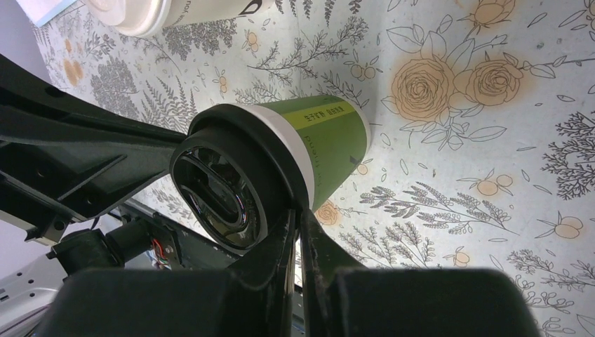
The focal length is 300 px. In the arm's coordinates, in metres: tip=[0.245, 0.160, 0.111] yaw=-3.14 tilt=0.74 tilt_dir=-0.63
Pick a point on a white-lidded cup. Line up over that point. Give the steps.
White-lidded cup: at (137, 17)
Going straight down, the gripper lands at: (320, 193)
Error right in the picture ≈ -0.105 m
Error up in the picture ≈ 0.085 m
Picture right, in the arm's axes = (cos(yaw), sin(yaw)) = (cos(-3.14), sin(-3.14)) = (-1.000, -0.002)
Picture up, in the arm's axes = (-sin(yaw), cos(yaw)) = (0.002, -1.000)
Move = error right · picture right + error up · picture up = -0.105 · (-1.000, -0.002) + 0.085 · (0.002, -1.000) = (0.105, -0.085) m
New position = tip + move = (0.245, 0.160) + (0.105, -0.085) = (0.350, 0.075) m
Distance to move = √(0.105² + (-0.085)²) = 0.135 m
Lined up before moving (within 0.02 m)? 0.135 ≥ 0.02, so no
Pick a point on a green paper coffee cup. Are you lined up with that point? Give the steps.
Green paper coffee cup: at (318, 126)
Going straight down, the gripper lands at: (320, 193)
Error right in the picture ≈ -0.020 m
Error up in the picture ≈ 0.026 m
Picture right, in the arm's axes = (cos(yaw), sin(yaw)) = (cos(-3.14), sin(-3.14)) = (-1.000, -0.002)
Picture up, in the arm's axes = (-sin(yaw), cos(yaw)) = (0.002, -1.000)
Move = error right · picture right + error up · picture up = -0.020 · (-1.000, -0.002) + 0.026 · (0.002, -1.000) = (0.020, -0.026) m
New position = tip + move = (0.245, 0.160) + (0.020, -0.026) = (0.265, 0.134) m
Distance to move = √(0.020² + (-0.026)²) = 0.033 m
Lined up (within 0.02 m)? 0.033 ≥ 0.02, so no
